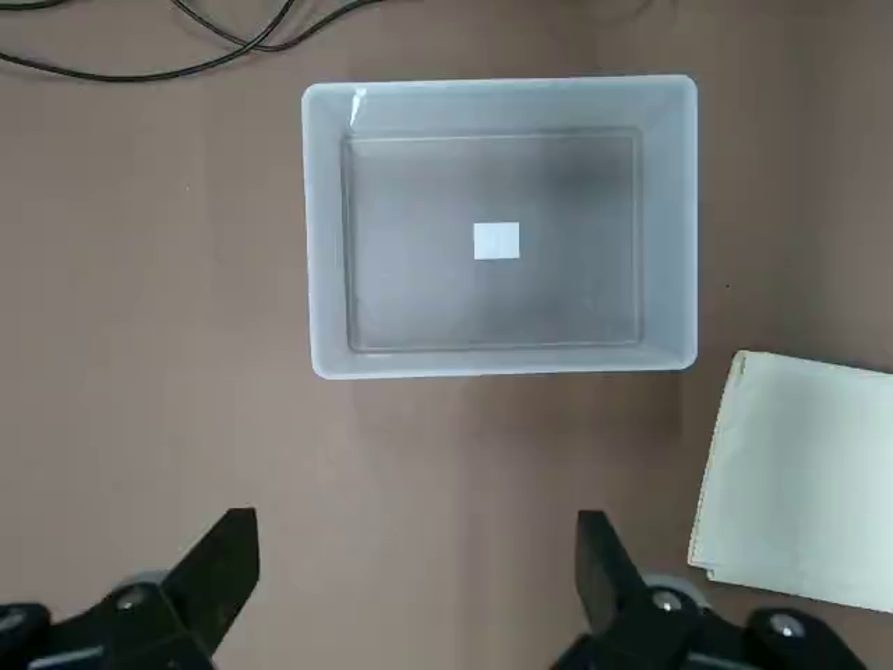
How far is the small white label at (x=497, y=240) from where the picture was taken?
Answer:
approx. 54.8 cm
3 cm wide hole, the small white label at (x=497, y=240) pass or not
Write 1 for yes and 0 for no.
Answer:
0
